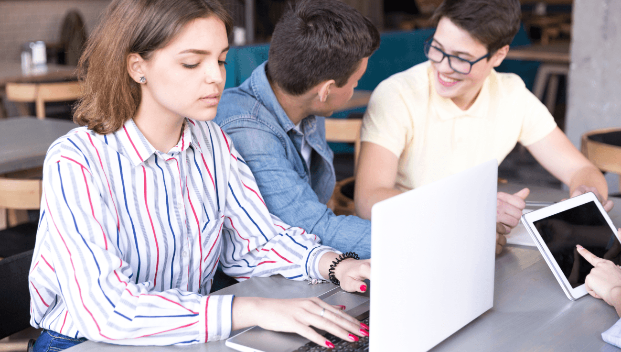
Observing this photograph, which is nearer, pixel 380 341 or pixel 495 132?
pixel 380 341

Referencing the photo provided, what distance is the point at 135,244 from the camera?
109 cm

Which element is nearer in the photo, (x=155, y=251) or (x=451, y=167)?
(x=155, y=251)

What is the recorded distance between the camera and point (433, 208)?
0.80 m

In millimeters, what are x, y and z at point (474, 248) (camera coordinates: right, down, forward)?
(261, 116, 925)

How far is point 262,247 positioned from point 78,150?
435 mm

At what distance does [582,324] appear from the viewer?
0.98 meters

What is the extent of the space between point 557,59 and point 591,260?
4484 mm

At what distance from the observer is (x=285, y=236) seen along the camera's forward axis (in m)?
1.26

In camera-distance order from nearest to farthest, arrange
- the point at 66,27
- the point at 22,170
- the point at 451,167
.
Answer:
the point at 451,167
the point at 22,170
the point at 66,27

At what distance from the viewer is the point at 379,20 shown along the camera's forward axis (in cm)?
910

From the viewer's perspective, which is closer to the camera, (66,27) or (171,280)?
(171,280)

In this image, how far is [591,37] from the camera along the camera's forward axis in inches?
133

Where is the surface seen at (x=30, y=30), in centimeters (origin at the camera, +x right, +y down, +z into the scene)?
(-335, -174, 692)

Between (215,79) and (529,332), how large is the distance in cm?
69

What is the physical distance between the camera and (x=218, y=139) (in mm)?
1263

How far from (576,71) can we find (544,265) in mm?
2636

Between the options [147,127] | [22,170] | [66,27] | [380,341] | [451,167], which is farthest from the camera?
[66,27]

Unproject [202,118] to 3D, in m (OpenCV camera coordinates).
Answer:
(-0.20, -0.10, 1.06)

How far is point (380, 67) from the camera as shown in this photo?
4941 mm

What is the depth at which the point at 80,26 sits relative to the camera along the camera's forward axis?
6.91 meters

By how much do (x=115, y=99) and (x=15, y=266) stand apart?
0.44 metres

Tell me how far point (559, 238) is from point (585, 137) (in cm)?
177
